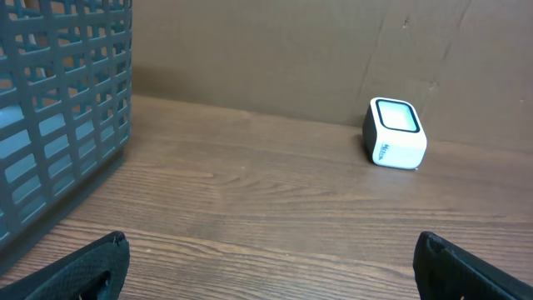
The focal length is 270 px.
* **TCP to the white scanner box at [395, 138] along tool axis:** 34.9 centimetres
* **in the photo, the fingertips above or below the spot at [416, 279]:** above
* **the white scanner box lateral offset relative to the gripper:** 21.5 centimetres right
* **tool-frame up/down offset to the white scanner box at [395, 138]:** 11.0 centimetres down
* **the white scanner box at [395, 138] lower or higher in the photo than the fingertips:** higher
